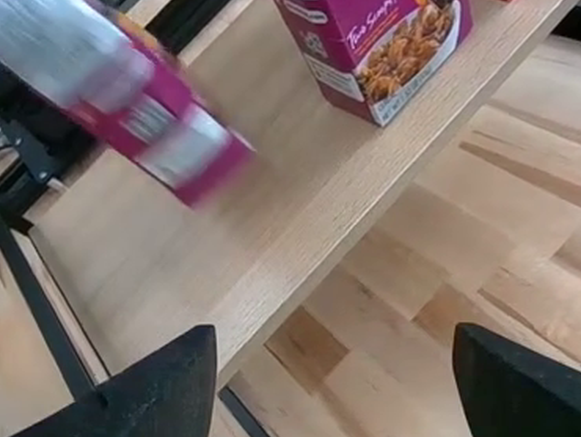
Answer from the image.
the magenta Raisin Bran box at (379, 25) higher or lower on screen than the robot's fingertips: higher
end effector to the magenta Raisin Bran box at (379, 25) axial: 15 centimeters
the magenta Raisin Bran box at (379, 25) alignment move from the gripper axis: right 3 centimeters / up 7 centimeters
